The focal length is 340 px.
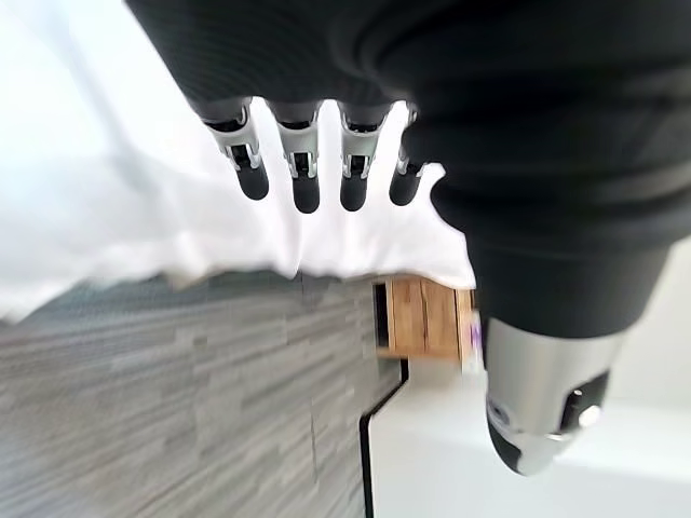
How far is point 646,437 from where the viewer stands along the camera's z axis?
130.4cm

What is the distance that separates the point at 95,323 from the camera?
603 millimetres

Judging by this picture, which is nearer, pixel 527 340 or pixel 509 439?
pixel 527 340

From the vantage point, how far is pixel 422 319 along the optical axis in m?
1.660

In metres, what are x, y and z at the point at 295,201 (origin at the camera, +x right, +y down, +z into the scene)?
(-0.033, -0.044, 0.192)

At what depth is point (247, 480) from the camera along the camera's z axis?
898 mm

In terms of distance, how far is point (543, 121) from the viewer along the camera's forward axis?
0.175 feet

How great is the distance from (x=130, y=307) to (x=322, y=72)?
2.392ft

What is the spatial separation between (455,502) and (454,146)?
1.648 metres

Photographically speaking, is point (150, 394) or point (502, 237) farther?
point (150, 394)

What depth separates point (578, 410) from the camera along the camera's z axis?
0.389 ft

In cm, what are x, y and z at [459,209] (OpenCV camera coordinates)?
(2.4, -1.5, 7.6)

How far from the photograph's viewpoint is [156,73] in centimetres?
19.0

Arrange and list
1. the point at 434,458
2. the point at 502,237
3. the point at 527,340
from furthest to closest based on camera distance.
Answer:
the point at 434,458
the point at 527,340
the point at 502,237

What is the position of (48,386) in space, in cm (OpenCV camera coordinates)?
(-48.6, 17.3, 53.7)

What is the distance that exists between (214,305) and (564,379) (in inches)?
32.67

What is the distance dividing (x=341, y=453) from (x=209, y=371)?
29.37 inches

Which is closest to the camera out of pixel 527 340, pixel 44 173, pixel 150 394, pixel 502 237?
pixel 502 237

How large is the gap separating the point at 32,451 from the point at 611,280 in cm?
75.0

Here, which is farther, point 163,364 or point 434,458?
point 434,458

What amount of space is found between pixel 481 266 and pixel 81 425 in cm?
73.4

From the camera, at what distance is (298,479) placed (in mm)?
1078

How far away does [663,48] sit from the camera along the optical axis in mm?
43
